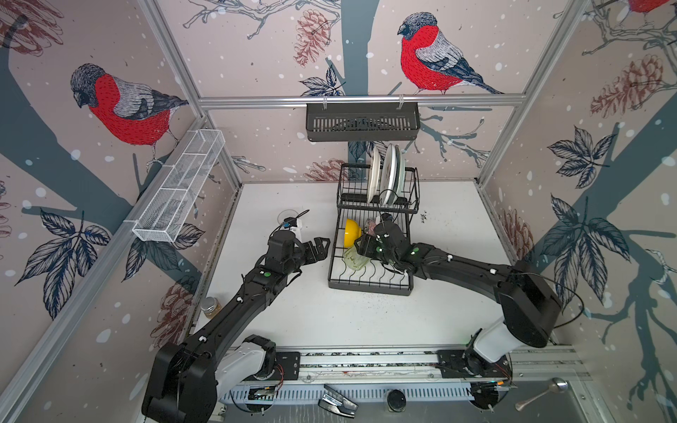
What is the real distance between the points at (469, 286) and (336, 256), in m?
0.52
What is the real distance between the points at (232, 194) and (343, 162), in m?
0.56
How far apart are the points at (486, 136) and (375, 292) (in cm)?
79.6
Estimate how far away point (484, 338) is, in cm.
59.7
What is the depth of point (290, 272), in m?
0.68
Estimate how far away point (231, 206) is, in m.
1.22
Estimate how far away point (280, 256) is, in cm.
62.3
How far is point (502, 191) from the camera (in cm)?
111.6
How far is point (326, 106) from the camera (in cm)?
93.2
